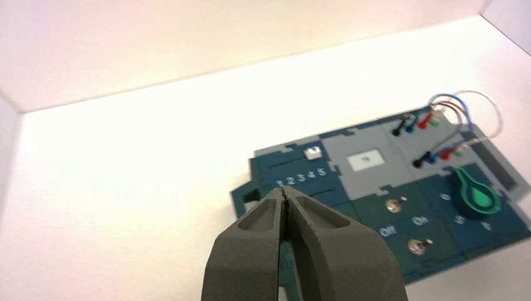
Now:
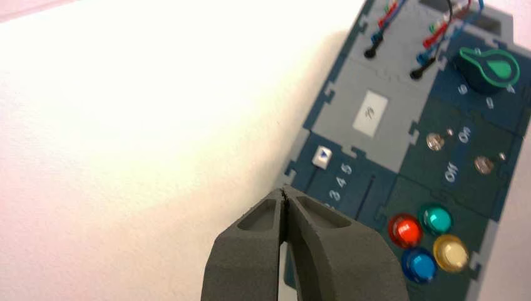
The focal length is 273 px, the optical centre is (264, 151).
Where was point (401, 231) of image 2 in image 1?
hidden
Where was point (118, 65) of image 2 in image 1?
[141, 139]
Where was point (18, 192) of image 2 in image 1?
[38, 240]
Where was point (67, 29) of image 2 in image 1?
[108, 111]
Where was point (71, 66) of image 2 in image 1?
[105, 138]
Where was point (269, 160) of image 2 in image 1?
hidden
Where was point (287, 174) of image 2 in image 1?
hidden
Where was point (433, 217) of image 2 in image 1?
hidden
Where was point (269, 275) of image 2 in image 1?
on the gripper
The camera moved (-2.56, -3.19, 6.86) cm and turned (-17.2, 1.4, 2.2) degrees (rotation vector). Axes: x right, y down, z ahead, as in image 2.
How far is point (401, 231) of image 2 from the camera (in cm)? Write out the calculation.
Same point in image 1: hidden, so can't triangulate
Estimated depth ≈ 26.0 cm
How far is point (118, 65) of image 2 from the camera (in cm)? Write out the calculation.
Same point in image 1: (141, 139)
Lens distortion: small
With the camera's turn undone = (141, 139) rotated by (17.2, -1.4, -2.2) degrees = (123, 58)
Parallax in y = 58 − 65 = -7 px, too small to triangulate
Estimated depth ≈ 40.6 cm
